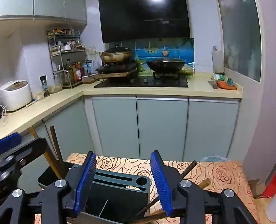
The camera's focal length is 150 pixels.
closest to cam between the point at 61,162 and the point at 204,101? Answer in a sentence.
The point at 61,162 is the nearer one.

In three-dimensional space, how far apart are the point at 204,101 and the point at 8,175 in m? Answer in a sentence.
I get 1.034 m.

How much distance separates the camera from the point at 8,175 in m? Tell me briefly.
Estimated at 0.072 m.

Let me know the depth of the point at 99,173. Answer in m. Answer in a sentence.
It's about 0.253 m away.

Depth reading at the point at 214,170 in m? Tell me briefly.
Looks like 0.427 m.

Tell me how far into the scene the point at 202,131 sits, measured from the camera. Answer in m. Tell me briefly.
Roughly 1.032 m from the viewpoint.

Camera-to-point at 55,61 range in m? Answer in a sentence.
The depth is 1.253 m.

